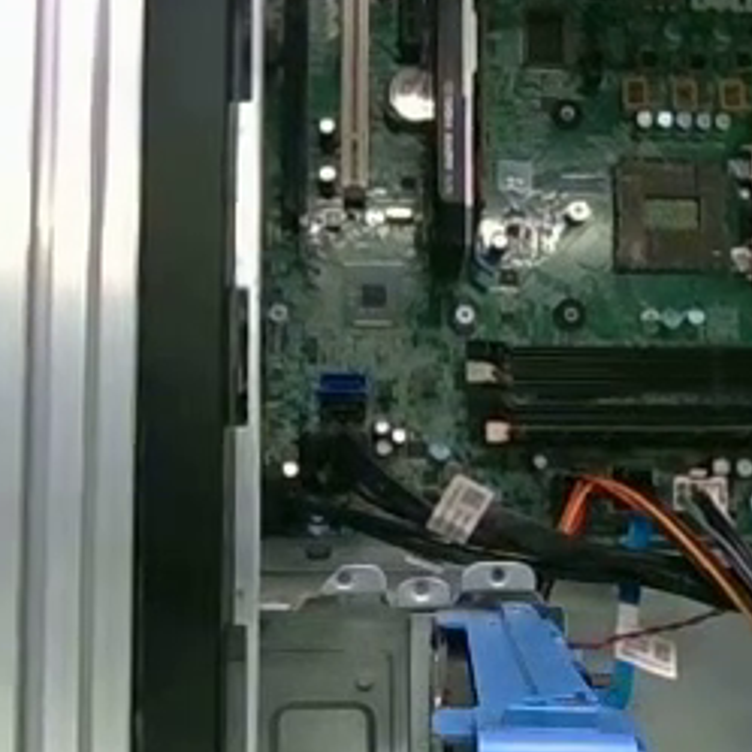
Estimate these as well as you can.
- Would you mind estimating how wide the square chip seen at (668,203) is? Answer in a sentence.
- To grasp the square chip seen at (668,203), the gripper must open about 42 millimeters.
